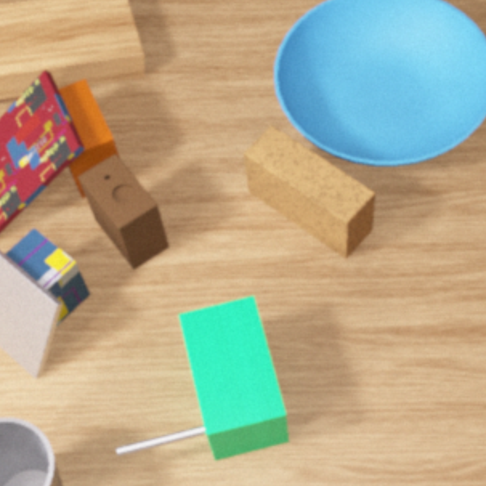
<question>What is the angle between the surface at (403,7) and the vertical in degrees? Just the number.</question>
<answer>32</answer>
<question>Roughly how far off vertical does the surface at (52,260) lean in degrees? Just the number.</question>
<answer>90</answer>
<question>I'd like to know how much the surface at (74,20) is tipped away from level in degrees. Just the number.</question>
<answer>8</answer>
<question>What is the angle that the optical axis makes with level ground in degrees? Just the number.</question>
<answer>60</answer>
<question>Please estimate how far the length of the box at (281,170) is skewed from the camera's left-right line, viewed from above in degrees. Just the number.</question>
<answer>41</answer>
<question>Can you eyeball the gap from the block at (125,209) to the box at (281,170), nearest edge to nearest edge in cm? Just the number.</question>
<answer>8.3</answer>
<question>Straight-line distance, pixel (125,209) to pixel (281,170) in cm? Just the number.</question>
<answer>12.5</answer>
